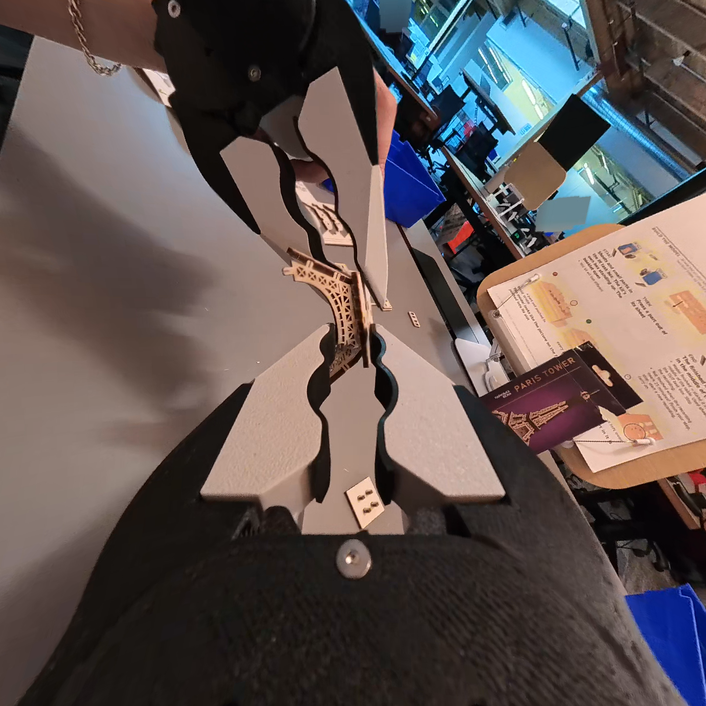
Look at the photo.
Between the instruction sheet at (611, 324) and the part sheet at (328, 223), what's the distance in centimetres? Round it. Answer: 44
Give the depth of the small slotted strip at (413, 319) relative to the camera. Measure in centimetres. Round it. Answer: 50
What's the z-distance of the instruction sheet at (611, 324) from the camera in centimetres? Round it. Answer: 41
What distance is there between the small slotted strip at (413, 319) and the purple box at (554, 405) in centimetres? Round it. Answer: 23
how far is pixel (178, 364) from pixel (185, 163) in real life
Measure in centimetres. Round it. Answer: 26
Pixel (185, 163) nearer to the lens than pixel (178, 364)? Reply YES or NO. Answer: NO.
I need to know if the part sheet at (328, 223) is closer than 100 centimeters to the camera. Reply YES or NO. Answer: YES.
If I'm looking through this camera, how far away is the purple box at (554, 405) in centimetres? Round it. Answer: 38
